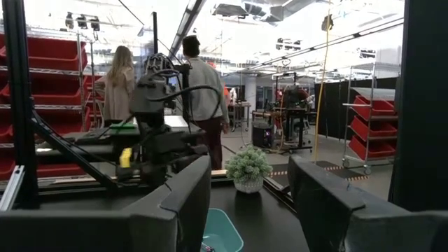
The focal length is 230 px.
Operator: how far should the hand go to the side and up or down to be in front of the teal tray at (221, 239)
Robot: Move the gripper 0.8 inches to the left and 12.4 inches down.
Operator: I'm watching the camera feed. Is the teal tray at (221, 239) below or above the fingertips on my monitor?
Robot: The teal tray at (221, 239) appears below the fingertips in the image.
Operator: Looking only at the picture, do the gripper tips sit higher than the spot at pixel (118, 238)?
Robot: Yes.
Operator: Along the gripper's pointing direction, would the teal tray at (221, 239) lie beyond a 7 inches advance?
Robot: Yes.
